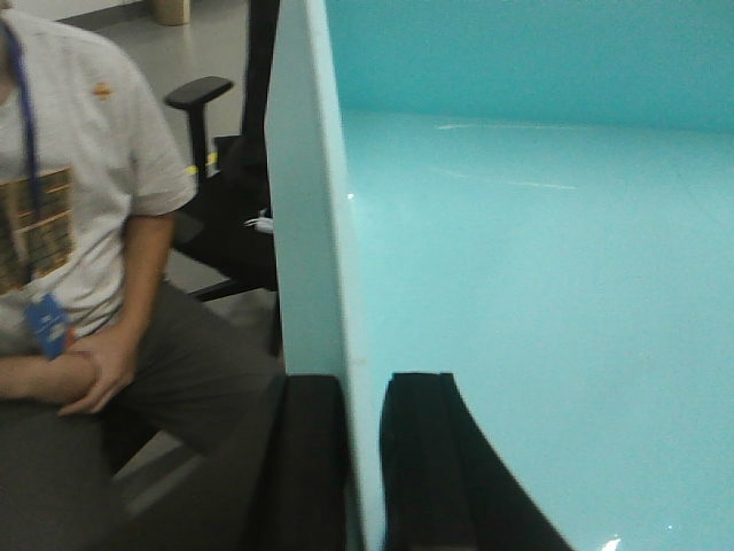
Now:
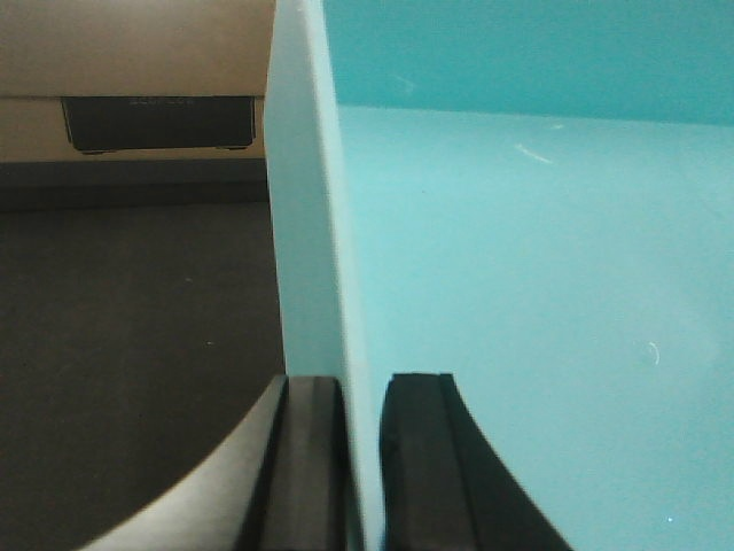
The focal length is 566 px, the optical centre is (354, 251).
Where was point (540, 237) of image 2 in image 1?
[551, 221]
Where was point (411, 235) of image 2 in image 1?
[427, 217]
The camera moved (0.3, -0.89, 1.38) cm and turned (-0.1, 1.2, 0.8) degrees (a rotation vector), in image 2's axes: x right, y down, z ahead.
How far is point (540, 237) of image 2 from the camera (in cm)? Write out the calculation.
Match in image 1: (551, 221)
Lens distortion: small
With the camera's turn undone = (551, 221) rotated by (0.1, -1.2, -0.8) degrees = (537, 218)
Shift in y = 218 - 237 = -19 px
Pixels from centre = 218 - 251 = -33 px
Depth = (focal length * move down - pixels from centre * move ahead) / shift = (566 * (-0.89) - (-33) * 1.38) / (-19) = (-503.74 - (-45.54)) / (-19) = -458.2 / (-19) = 24.1 cm
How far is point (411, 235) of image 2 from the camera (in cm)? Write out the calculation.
Match in image 1: (427, 217)
Lens distortion: small
With the camera's turn undone = (427, 217) rotated by (0.1, -1.2, -0.8) degrees = (414, 215)
Shift in y = 215 - 235 = -20 px
Pixels from centre = 215 - 251 = -36 px
Depth = (focal length * move down - pixels from centre * move ahead) / shift = (566 * (-0.89) - (-36) * 1.38) / (-20) = (-503.74 - (-49.68)) / (-20) = -454.06 / (-20) = 22.7 cm
